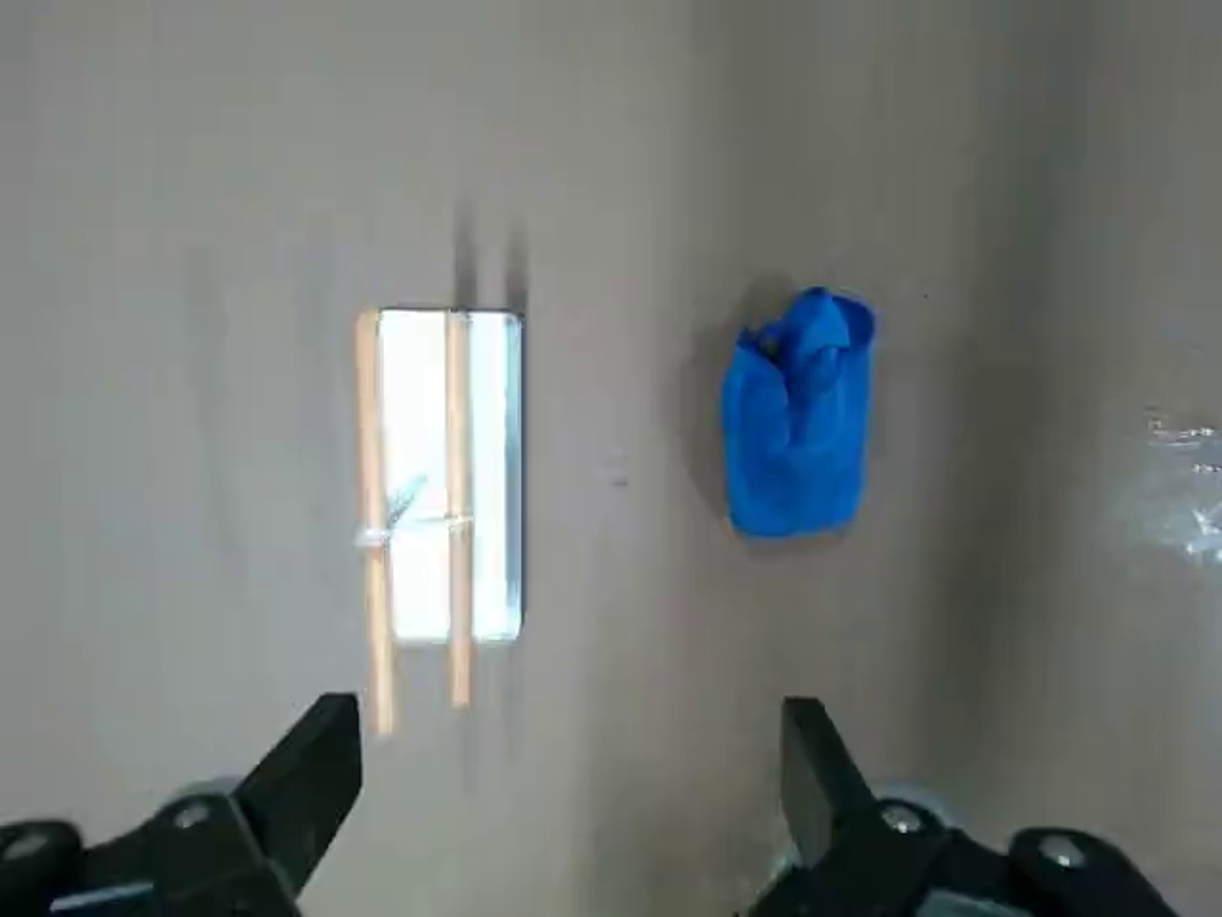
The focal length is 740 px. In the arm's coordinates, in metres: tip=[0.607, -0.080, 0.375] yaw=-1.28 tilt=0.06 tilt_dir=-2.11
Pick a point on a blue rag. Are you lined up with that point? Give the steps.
Blue rag: pixel (795, 390)
Going straight down, the gripper lands at: (589, 448)
Offset right in the image: about 0.141 m
Offset up in the image: about 0.041 m
Image right, in the arm's axes = (cos(yaw), sin(yaw)) = (cos(-1.28), sin(-1.28)) = (0.287, -0.958)
Image up, in the arm's axes = (-sin(yaw), cos(yaw)) = (0.958, 0.287)
Move = offset right * image right + offset up * image up = 0.141 * (0.287, -0.958) + 0.041 * (0.958, 0.287) = (0.080, -0.123) m
Target = tip + move = (0.607, -0.080) + (0.080, -0.123) = (0.687, -0.203) m
Length of the move = sqrt(0.080^2 + (-0.123)^2) = 0.147 m
Lined up (within 0.02 m)? 0.147 >= 0.02, so no
